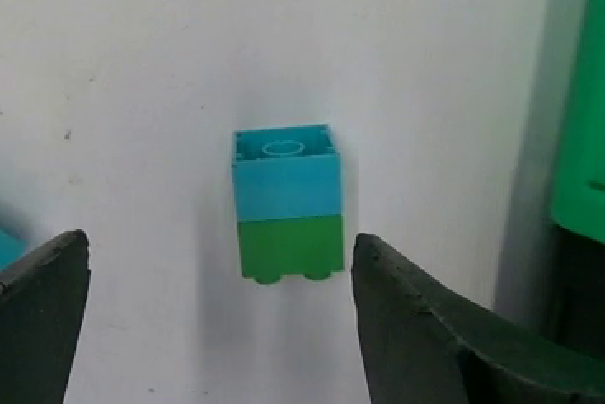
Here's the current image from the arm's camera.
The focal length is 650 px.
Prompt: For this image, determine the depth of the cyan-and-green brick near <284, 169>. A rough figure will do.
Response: It's about 19 cm away.

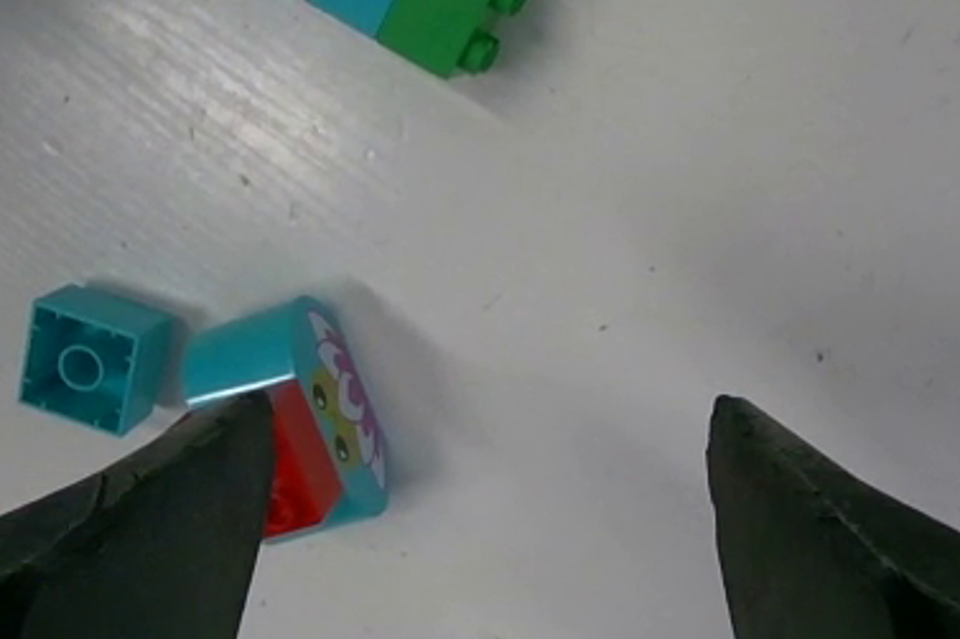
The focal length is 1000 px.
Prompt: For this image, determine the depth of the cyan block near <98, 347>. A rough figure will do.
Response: It's about 27 cm away.

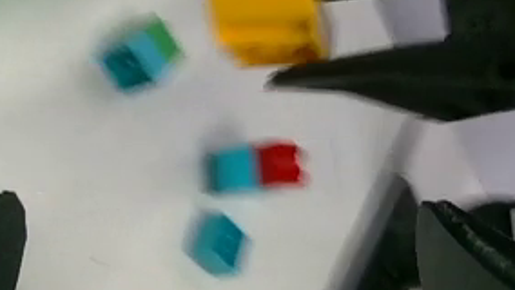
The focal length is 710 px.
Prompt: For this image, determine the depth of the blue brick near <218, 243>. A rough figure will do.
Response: It's about 47 cm away.

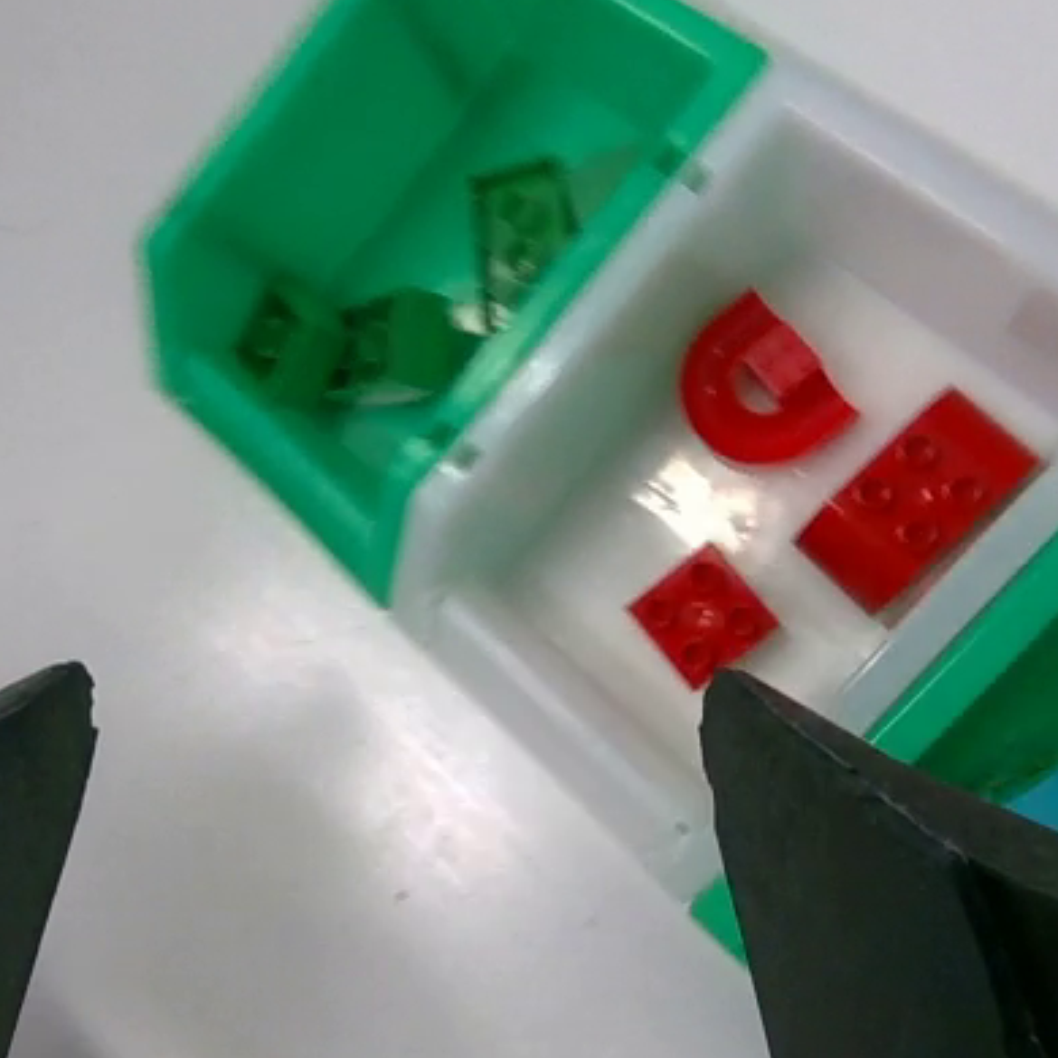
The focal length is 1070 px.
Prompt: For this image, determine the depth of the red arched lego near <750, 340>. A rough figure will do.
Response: It's about 31 cm away.

